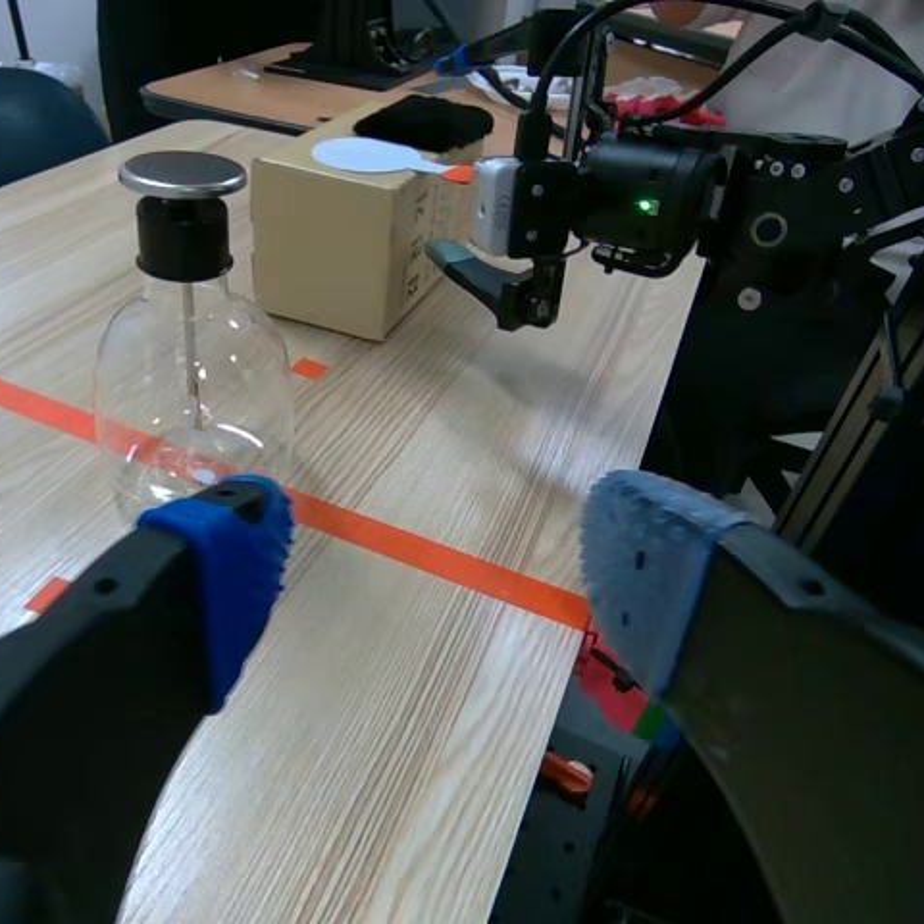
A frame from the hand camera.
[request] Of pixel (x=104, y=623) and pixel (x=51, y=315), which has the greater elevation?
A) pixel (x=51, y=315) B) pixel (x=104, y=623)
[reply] B) pixel (x=104, y=623)
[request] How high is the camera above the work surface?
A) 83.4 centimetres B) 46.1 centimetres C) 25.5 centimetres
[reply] C) 25.5 centimetres
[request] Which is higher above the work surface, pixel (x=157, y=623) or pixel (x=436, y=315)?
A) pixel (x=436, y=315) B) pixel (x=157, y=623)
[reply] B) pixel (x=157, y=623)
